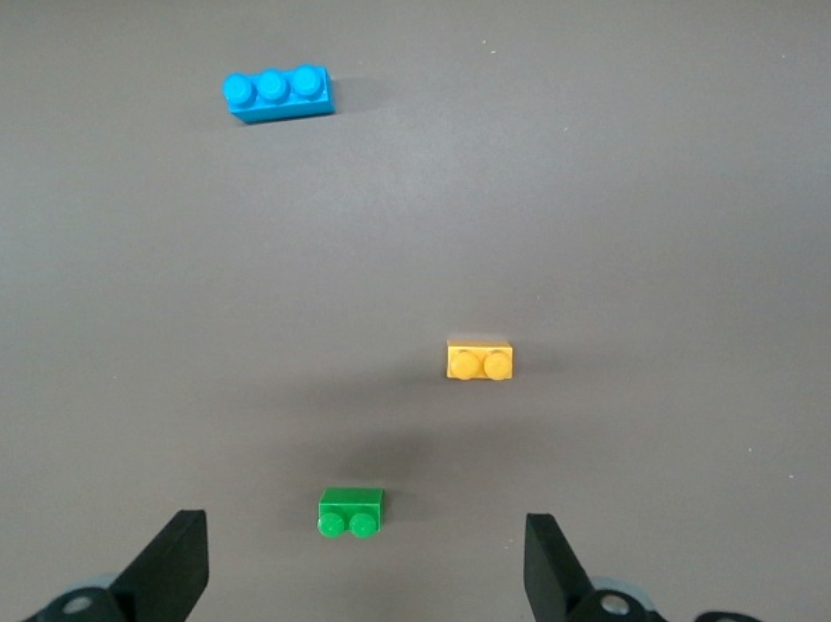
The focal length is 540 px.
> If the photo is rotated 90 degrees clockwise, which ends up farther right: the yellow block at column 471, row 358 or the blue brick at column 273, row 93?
the blue brick
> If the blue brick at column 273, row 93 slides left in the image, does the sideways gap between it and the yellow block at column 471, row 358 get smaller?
no
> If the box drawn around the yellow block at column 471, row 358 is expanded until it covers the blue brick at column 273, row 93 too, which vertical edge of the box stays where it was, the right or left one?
right
